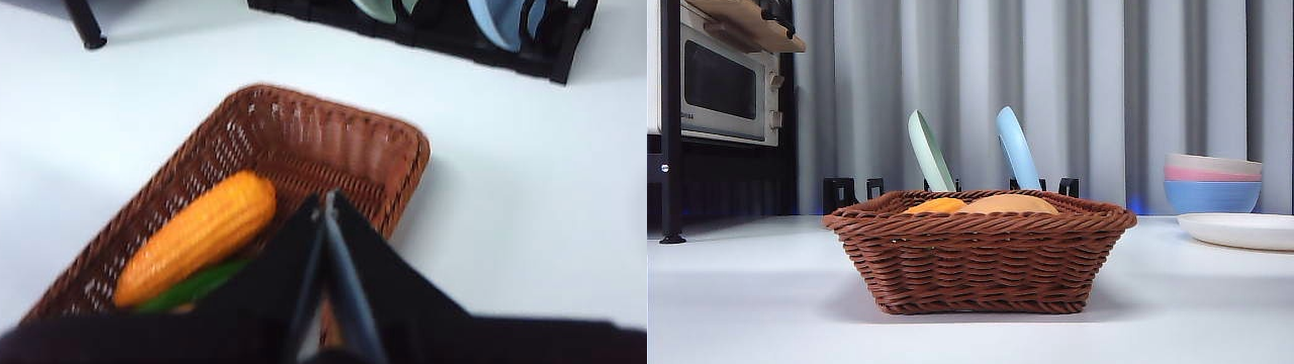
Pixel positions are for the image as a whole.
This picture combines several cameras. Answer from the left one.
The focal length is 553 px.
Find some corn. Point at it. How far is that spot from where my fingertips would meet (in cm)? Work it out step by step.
Where the fingertips would meet: pixel (330, 233), depth ~ 12.3 cm
Corn: pixel (196, 235), depth ~ 40.9 cm
Ahead = object depth - fingertip depth = 40.9 - 12.3 = 28.6 cm
Right of the fingertips ~ -9.7 cm
Down from the fingertips ~ 7.0 cm
Total distance = sqrt(ahead**2 + right**2 + down**2) = sqrt(28.6**2 + (-9.7)**2 + 7.0**2) = 31.0 cm
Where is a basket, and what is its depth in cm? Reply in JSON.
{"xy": [316, 146], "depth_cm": 50.2}
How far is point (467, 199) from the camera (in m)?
0.478
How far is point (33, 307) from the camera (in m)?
0.369
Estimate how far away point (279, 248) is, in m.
0.099
